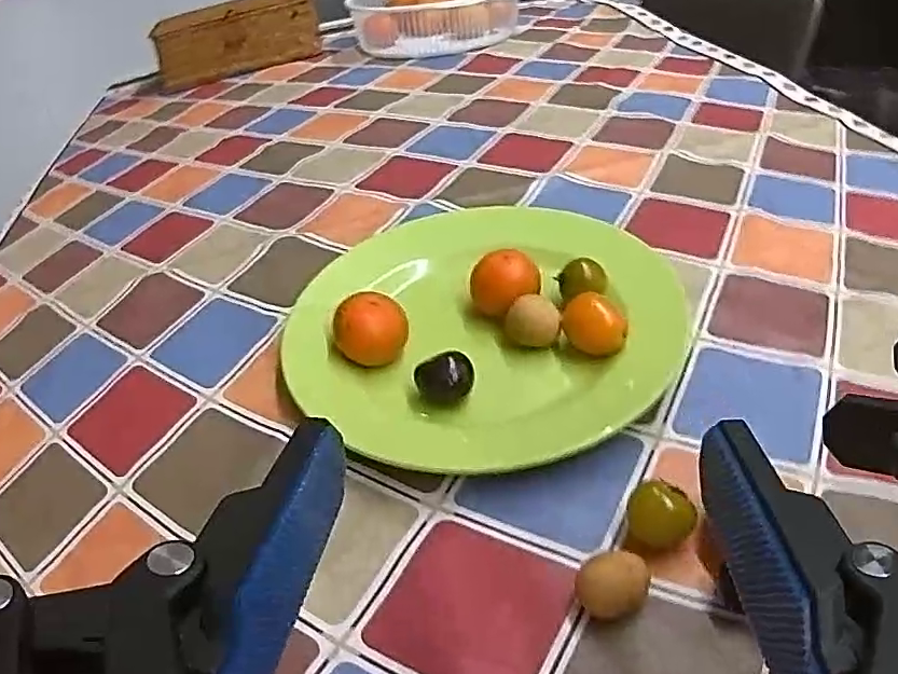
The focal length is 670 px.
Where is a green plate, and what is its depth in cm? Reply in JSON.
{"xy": [617, 390], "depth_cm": 30.5}
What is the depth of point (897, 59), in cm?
223.7
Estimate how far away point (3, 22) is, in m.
1.290
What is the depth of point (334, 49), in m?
0.952
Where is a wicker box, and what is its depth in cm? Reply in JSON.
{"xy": [236, 47], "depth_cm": 87.3}
